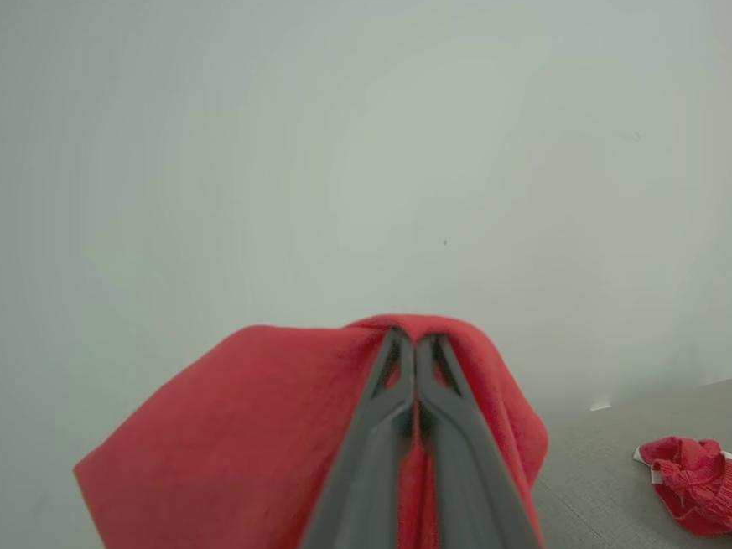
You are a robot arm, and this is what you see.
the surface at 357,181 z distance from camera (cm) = 64.7
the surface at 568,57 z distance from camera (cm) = 72.4
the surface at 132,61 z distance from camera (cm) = 51.2
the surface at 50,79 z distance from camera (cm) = 48.8
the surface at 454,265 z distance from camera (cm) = 75.2
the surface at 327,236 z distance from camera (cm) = 65.1
